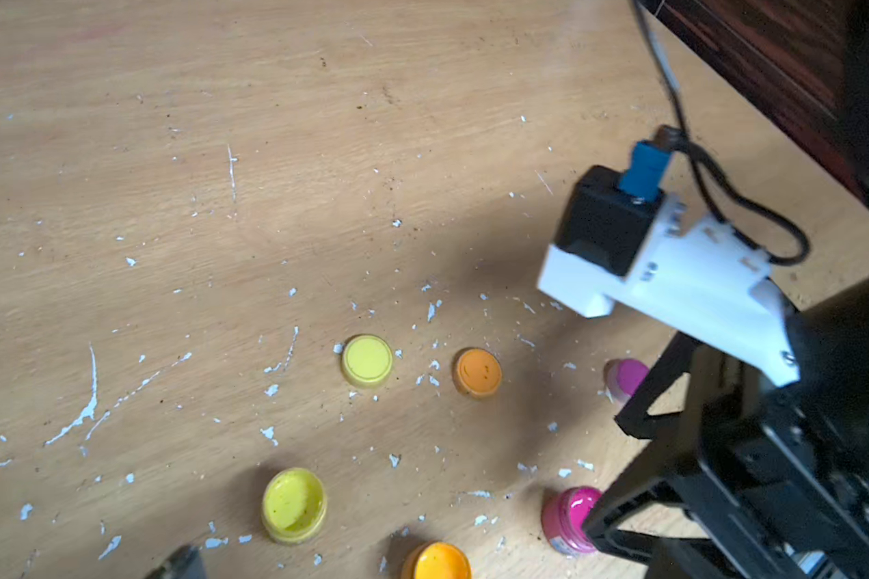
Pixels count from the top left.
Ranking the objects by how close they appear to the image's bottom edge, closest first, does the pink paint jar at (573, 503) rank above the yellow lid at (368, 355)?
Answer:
yes
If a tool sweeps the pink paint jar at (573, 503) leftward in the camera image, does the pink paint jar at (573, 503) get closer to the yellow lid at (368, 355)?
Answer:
yes
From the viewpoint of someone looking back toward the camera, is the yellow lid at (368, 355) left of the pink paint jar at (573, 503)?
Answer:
no
